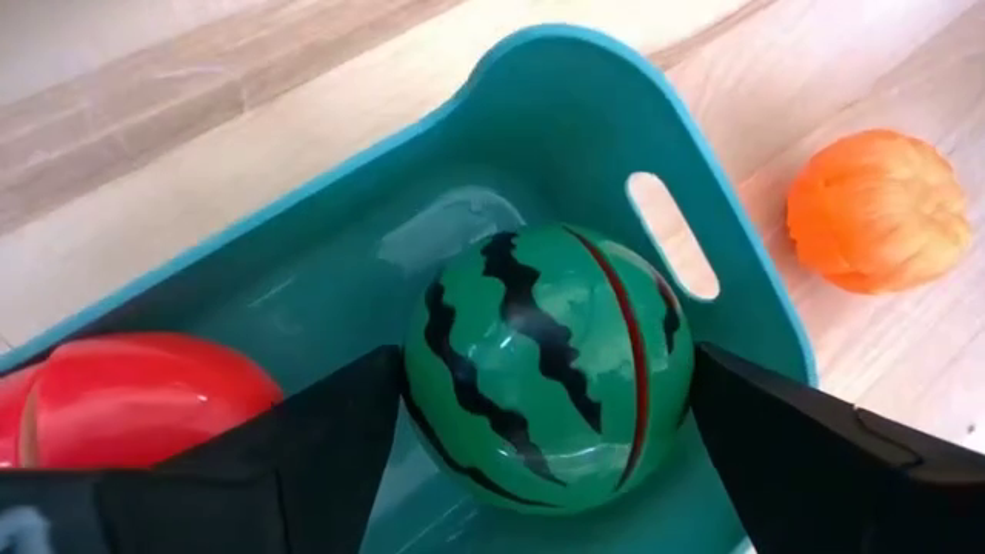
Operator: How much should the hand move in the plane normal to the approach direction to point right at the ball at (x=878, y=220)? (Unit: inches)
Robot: 3.9 inches to the right, 0.9 inches up
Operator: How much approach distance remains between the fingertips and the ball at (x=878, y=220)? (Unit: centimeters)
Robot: around 4.3 centimeters
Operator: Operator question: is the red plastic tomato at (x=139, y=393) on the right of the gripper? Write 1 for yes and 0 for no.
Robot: 0
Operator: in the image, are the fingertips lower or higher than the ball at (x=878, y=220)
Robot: lower
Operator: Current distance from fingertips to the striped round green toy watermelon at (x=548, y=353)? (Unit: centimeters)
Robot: around 2.3 centimeters
